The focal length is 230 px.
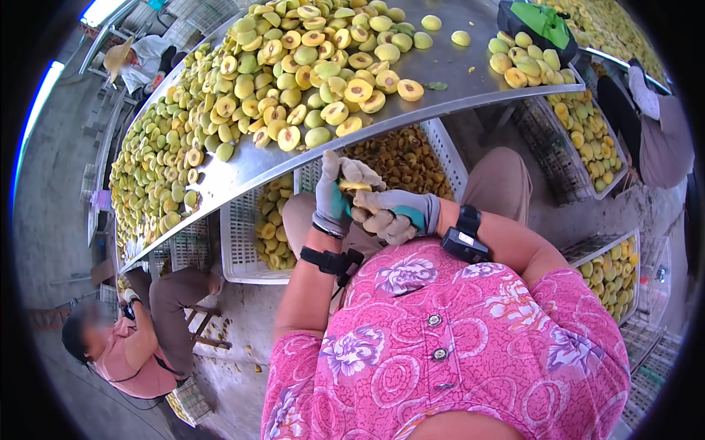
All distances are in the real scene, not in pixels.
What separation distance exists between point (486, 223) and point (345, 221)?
0.766 feet

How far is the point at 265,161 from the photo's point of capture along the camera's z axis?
1.781 feet

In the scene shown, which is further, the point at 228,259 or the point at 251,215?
the point at 251,215

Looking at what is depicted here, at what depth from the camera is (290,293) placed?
35.5 centimetres

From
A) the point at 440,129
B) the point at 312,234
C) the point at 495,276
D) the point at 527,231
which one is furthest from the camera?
the point at 440,129

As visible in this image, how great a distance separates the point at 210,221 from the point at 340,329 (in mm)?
1211

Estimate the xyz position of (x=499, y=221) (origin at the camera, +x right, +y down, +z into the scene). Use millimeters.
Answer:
(213, -5, 295)

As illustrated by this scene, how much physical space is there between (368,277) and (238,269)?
65.7 centimetres

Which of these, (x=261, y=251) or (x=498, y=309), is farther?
(x=261, y=251)

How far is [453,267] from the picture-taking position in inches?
11.56

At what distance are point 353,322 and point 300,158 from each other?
0.351 m

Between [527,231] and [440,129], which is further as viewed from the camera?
[440,129]

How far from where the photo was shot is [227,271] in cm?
72.1

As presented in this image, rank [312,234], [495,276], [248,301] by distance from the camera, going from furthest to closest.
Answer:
[248,301], [312,234], [495,276]

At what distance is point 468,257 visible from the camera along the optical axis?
11.62 inches

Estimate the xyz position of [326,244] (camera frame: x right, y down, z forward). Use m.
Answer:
(-0.054, 0.033, 0.376)

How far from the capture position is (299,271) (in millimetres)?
366

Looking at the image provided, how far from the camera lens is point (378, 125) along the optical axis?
0.414 meters

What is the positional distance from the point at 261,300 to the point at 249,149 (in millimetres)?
738

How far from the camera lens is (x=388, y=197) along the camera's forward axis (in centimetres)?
33.8

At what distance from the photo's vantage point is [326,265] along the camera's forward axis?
0.370 metres

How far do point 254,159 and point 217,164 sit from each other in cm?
16.1

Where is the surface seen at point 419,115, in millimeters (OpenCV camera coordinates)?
(119, -216, 398)
